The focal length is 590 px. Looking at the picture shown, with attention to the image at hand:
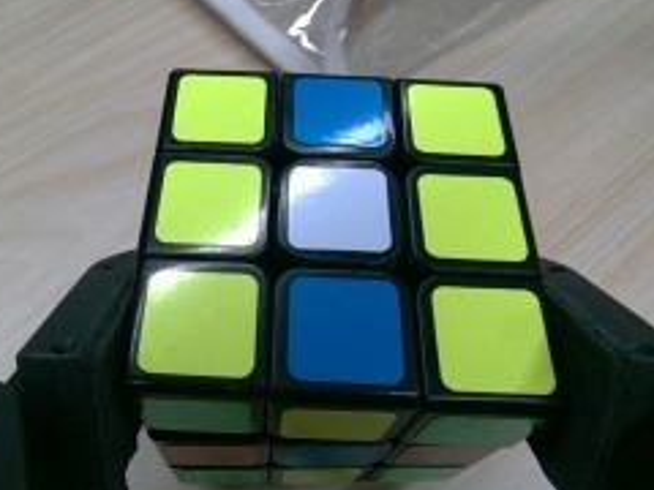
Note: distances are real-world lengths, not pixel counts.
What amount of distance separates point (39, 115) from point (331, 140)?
13.3 centimetres

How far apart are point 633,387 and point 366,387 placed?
0.028m

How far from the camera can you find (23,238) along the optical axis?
155mm

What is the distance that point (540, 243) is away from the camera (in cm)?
17.2

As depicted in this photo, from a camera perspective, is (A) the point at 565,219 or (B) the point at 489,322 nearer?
(B) the point at 489,322

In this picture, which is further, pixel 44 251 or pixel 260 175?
pixel 44 251

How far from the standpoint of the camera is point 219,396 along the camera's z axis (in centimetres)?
6.6

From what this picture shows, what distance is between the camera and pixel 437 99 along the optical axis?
0.293 feet

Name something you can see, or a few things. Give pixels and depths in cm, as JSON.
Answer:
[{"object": "scrambled multicoloured plastic puzzle cube", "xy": [339, 276], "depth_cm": 7.4}]

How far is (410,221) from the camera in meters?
0.079

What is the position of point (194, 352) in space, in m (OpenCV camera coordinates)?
(-0.015, 0.013, 0.068)

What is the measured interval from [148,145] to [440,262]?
12.6 cm

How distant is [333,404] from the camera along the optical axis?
0.218ft

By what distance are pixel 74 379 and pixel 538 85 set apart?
188mm

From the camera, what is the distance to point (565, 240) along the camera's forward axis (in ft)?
0.569

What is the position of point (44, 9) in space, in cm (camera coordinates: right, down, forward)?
(-10.1, -8.4, 20.5)

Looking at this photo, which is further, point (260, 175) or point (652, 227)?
point (652, 227)

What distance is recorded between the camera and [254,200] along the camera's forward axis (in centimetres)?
7.9
